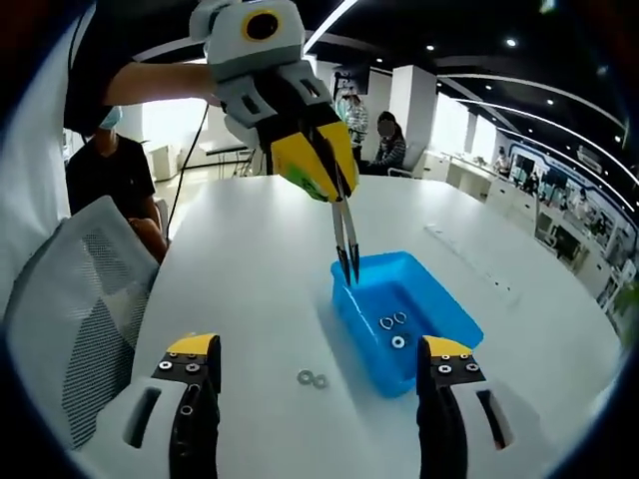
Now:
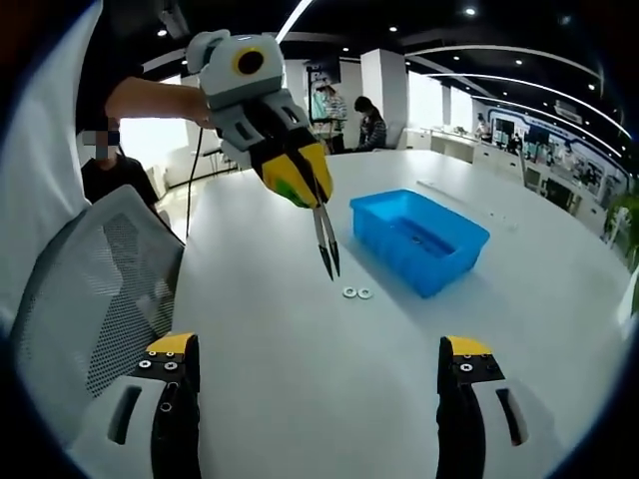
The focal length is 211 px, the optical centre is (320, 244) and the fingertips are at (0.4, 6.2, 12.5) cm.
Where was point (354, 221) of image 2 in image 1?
[334, 287]
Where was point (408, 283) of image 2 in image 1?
[372, 379]
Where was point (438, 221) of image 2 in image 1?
[432, 299]
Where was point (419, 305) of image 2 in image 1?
[379, 406]
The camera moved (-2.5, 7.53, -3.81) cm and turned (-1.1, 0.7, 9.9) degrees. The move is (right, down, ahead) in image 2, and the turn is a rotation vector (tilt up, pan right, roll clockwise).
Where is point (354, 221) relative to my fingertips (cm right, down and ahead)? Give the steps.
Same point in image 1: (334, 287)
Lens distortion: small
With the camera's turn undone = (334, 287) rotated by (1.1, -0.7, -9.9) degrees = (338, 280)
Disparity in y = 280 - 221 = 59 px
Pixels from centre = 280 - 244 = 36 px
Depth = (focal length * move down - pixels from centre * move ahead) / disparity = (211 * 7.53 - 36 * (-3.81)) / 59 = (1588.83 - (-137.16)) / 59 = 1725.99 / 59 = 29.3 cm
Right of the camera = (x - centre x) * depth / focal length = (354 - 320) * 29.3 / 211 = 4.7 cm
Down from the camera = (y - centre y) * depth / focal length = (221 - 244) * 29.3 / 211 = -3.2 cm
From the fingertips = (right, down, depth) - fingertips = (4.7, -3.2, 29.3) - (0.4, 6.2, 12.5) = (4.3, -9.4, 16.8) cm
If I closed now, would that point be between the fingertips? no
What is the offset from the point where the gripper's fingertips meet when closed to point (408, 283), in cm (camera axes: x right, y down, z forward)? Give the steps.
Same point in image 1: (372, 379)
Lens distortion: too large to triangulate
Depth by eye ≈ 21.7 cm
Right of the camera ≈ 9.7 cm
Down from the camera ≈ 4.4 cm
From the fingertips = (right, down, depth) - fingertips = (9.7, 4.4, 21.7) - (0.4, 6.2, 12.5) = (9.3, -1.8, 9.2) cm
If I closed now, would that point be between the fingertips? no
